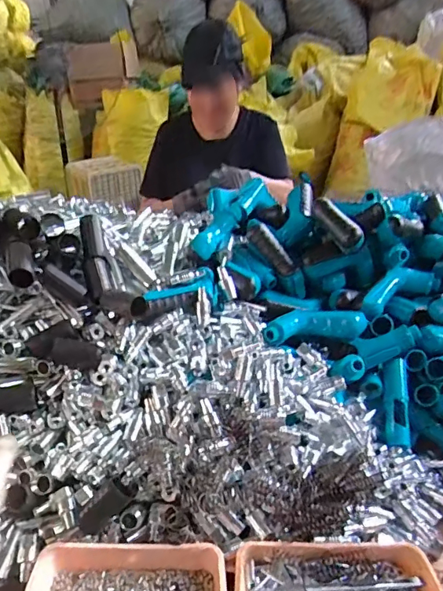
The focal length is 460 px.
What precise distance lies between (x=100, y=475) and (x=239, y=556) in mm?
195

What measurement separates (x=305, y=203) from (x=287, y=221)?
0.04 m

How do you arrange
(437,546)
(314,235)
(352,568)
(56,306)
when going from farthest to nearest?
(314,235) > (56,306) > (437,546) > (352,568)

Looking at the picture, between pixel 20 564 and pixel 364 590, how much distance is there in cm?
37.7

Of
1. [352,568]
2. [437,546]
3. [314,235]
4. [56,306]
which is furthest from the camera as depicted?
[314,235]

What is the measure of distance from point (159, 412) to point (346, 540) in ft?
0.89

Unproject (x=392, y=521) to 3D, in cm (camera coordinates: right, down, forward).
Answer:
(20.8, 27.2, 52.0)

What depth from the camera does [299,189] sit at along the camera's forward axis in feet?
2.73

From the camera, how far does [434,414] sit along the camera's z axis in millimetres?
641

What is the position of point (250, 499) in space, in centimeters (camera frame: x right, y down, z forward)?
(3.4, 23.1, 48.8)

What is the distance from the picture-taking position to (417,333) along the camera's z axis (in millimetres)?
634

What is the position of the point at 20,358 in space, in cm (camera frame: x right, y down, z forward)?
(-28.6, 9.0, 63.0)

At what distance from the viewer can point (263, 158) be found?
5.321 feet

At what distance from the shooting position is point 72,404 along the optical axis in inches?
22.35

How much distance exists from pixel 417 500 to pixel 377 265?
378mm

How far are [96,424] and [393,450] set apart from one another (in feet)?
1.29

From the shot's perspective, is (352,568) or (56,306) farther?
(56,306)

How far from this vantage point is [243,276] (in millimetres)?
723

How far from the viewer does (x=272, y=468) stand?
0.54m

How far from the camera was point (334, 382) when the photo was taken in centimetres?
61.4

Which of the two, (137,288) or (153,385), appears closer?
(153,385)

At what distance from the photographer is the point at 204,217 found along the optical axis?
0.87 meters

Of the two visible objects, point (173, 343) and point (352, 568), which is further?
point (173, 343)
